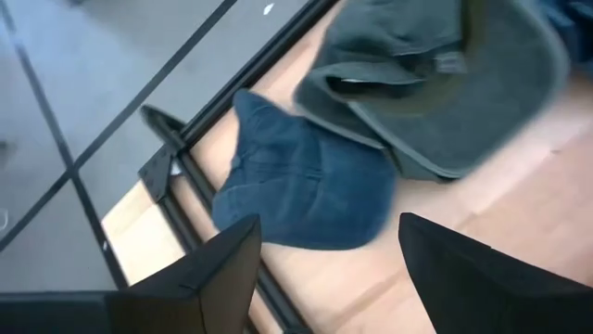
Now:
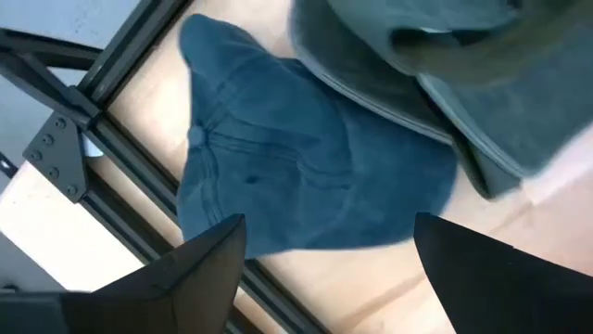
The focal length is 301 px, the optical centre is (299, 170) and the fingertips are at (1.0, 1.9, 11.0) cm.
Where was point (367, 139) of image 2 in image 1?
[332, 151]
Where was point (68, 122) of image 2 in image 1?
[166, 152]
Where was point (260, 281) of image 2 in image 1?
[266, 280]
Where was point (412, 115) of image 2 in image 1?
[357, 133]
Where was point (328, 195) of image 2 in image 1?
[306, 189]
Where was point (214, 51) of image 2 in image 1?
[250, 104]
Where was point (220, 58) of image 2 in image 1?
[253, 107]
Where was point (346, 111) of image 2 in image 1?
[320, 136]
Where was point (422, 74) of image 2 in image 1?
[350, 102]
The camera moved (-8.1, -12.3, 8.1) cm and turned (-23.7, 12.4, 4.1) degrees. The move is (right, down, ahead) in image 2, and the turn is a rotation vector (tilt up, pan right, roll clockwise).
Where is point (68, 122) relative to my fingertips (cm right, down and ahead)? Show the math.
Same point in image 1: (166, 152)
Lens distortion: small
Without the rotation = (166, 152) rotated by (23.7, -12.4, -4.1) degrees = (47, 18)
Parallax in y = 18 - 122 = -104 px
Pixels from centre = 18 - 170 = -152 px
Depth = (focal length * move down - pixels from centre * move ahead) / parallax = (301 * (-12.3) - (-152) * 8.1) / (-104) = (-3702.3 - (-1231.2)) / (-104) = -2471.1 / (-104) = 23.8 cm
Right of the camera ≈ -18.5 cm
Down from the camera ≈ -3.9 cm
From the fingertips = (right, down, depth) - fingertips = (-18.5, -3.9, 23.8) - (1.0, 1.9, 11.0) = (-19.5, -5.8, 12.8) cm
Between the fingers? no
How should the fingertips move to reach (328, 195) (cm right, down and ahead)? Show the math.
Same point in image 1: (306, 189)
Lens distortion: small
Without the rotation = (306, 189) rotated by (23.7, -12.4, -4.1) degrees = (234, 61)
Parallax in y = 61 - 195 = -134 px
Pixels from centre = 61 - 170 = -109 px
Depth = (focal length * move down - pixels from centre * move ahead) / parallax = (301 * (-12.3) - (-109) * 8.1) / (-134) = (-3702.3 - (-882.9)) / (-134) = -2819.4 / (-134) = 21.0 cm
Right of the camera = (x - centre x) * depth / focal length = (328 - 299) * 21.0 / 301 = 2.0 cm
Down from the camera = (y - centre y) * depth / focal length = (195 - 170) * 21.0 / 301 = 1.7 cm
From the fingertips = (right, down, depth) - fingertips = (2.0, 1.7, 21.0) - (1.0, 1.9, 11.0) = (1.0, -0.2, 10.0) cm
Between the fingers? no
